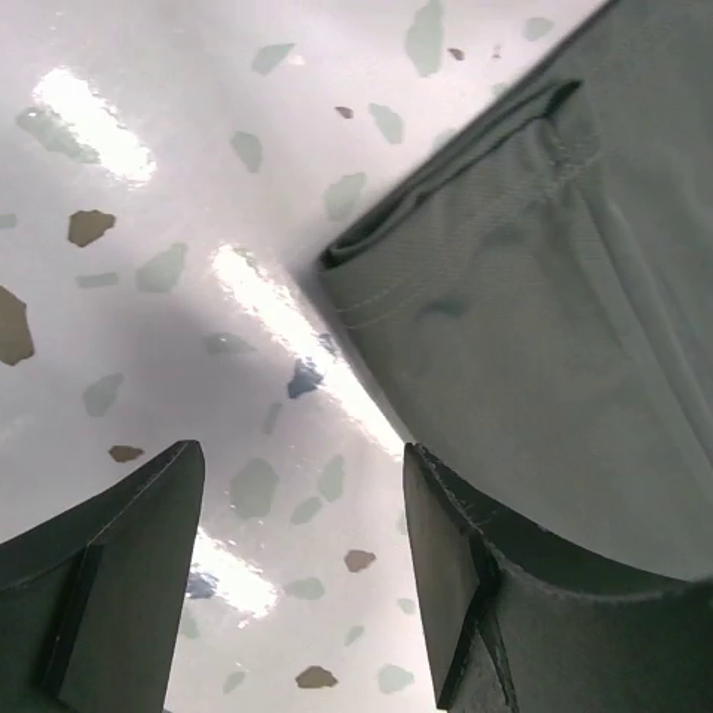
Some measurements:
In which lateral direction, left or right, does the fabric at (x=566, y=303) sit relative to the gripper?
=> right
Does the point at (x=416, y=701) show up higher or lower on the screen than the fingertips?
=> lower
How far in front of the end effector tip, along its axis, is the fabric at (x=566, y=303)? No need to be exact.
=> 70 millimetres
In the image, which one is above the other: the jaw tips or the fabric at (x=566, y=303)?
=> the fabric at (x=566, y=303)
